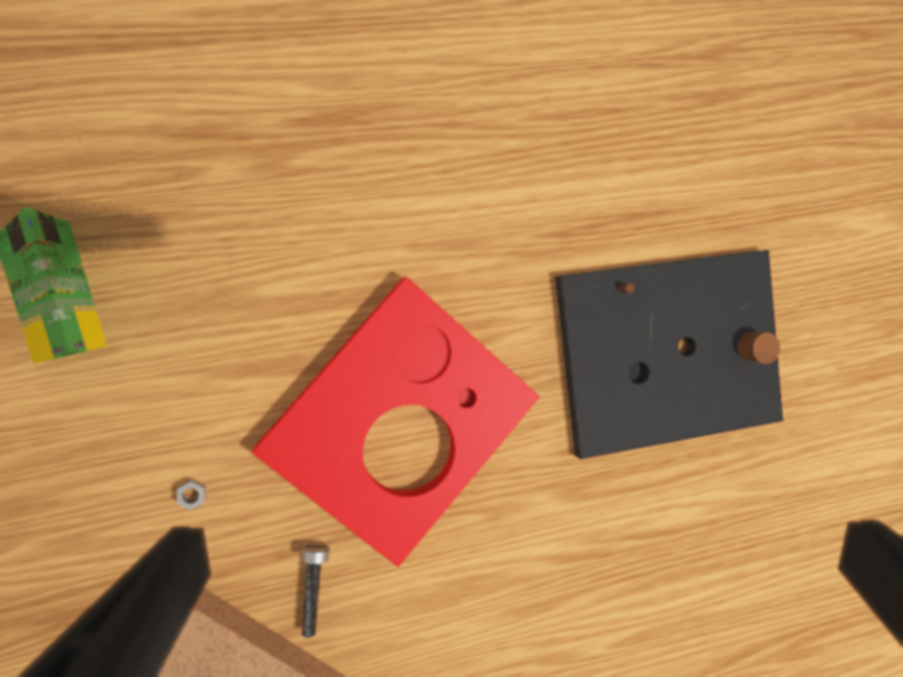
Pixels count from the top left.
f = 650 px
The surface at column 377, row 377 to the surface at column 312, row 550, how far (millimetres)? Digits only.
97

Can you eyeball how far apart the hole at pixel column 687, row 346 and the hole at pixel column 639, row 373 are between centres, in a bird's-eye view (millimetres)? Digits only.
34

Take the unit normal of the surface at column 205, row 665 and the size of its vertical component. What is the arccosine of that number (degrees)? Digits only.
0

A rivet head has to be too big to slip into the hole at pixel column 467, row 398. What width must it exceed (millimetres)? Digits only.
11

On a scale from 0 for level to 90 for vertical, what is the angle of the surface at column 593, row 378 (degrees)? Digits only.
0

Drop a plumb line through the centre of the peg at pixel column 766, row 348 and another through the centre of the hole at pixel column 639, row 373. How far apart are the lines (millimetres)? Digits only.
75

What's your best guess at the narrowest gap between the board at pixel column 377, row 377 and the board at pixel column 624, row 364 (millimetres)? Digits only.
21

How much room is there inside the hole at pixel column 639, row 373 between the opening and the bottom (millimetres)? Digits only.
7

